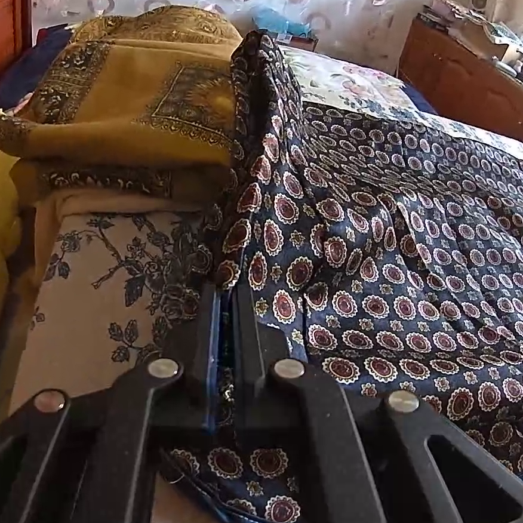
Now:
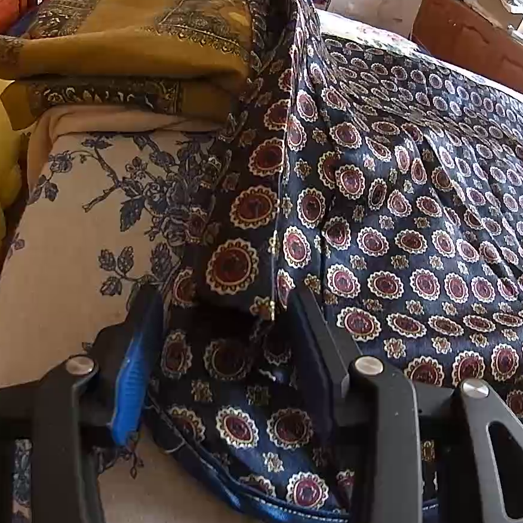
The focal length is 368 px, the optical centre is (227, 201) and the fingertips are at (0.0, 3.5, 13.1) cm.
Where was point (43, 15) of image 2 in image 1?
[45, 91]
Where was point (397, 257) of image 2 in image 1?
[364, 320]
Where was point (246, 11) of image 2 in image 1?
[231, 93]
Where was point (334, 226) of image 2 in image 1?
[315, 290]
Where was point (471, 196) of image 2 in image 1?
[438, 256]
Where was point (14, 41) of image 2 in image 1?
[21, 125]
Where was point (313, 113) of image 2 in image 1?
[299, 192]
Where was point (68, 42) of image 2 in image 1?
[71, 131]
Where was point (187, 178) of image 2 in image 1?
[180, 257]
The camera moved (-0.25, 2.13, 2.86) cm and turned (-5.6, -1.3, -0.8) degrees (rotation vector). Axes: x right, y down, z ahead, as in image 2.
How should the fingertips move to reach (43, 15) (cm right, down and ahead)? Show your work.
Same point in image 1: (45, 91)
Lens distortion: too large to triangulate
Estimated depth ≈ 20.8 cm
Right of the camera ≈ -12.7 cm
Down from the camera ≈ -12.9 cm
From the fingertips = (right, down, depth) - fingertips = (-12.7, -12.9, 20.8) - (0.0, 3.5, 13.1) = (-12.7, -16.4, 7.7) cm
Would the fingertips close on that exact spot? no
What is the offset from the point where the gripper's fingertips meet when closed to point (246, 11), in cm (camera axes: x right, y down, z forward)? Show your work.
Same point in image 1: (231, 93)
Lens distortion: too large to triangulate
Estimated depth ≈ 20.5 cm
Right of the camera ≈ 1.2 cm
Down from the camera ≈ -11.7 cm
From the fingertips = (right, down, depth) - fingertips = (1.2, -11.7, 20.5) - (0.0, 3.5, 13.1) = (1.2, -15.2, 7.4) cm
Would the fingertips close on that exact spot? no
